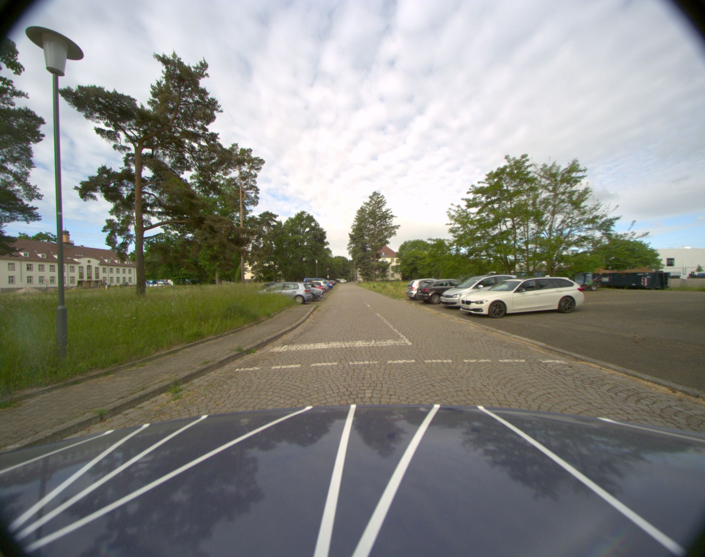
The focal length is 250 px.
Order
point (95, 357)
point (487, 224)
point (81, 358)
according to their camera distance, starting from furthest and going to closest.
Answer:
point (487, 224), point (95, 357), point (81, 358)

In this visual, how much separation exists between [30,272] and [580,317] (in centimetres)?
12601

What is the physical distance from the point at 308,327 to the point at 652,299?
17.8 metres

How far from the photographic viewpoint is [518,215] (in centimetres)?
1711

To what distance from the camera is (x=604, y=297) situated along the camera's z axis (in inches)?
569

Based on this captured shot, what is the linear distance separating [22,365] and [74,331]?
98cm

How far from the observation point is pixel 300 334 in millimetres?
8178

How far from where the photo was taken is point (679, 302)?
1140 centimetres

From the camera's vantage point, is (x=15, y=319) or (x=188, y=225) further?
(x=188, y=225)

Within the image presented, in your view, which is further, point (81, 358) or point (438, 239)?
point (438, 239)

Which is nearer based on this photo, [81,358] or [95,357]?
[81,358]

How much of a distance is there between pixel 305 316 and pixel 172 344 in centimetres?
585

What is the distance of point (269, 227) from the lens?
6182cm

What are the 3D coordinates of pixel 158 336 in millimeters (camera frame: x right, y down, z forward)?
(-4401, 1252, 5582)

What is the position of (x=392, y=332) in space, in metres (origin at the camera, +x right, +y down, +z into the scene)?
(1.19, 1.59, 7.70)

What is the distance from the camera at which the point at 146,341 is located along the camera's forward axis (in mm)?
5560

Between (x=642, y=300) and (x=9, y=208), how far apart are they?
66.8 m

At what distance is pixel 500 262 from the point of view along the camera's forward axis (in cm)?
1908

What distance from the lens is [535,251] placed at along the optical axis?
798 inches

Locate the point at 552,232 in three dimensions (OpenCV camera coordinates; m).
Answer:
(15.59, -3.87, 19.47)

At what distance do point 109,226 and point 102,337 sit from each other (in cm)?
6326

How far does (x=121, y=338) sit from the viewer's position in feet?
16.2

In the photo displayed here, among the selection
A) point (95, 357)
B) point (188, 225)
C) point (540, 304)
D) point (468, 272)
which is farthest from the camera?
point (468, 272)
